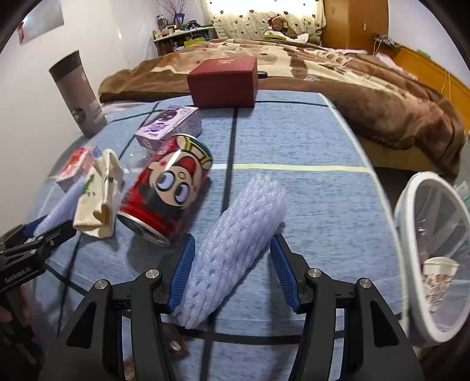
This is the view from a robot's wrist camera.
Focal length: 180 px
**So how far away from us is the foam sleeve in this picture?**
Looks like 0.107m.

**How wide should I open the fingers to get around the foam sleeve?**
Something like 0.035m.

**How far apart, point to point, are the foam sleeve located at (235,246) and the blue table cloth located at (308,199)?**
Roughly 0.082m in a straight line.

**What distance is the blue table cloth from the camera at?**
Around 0.148m.

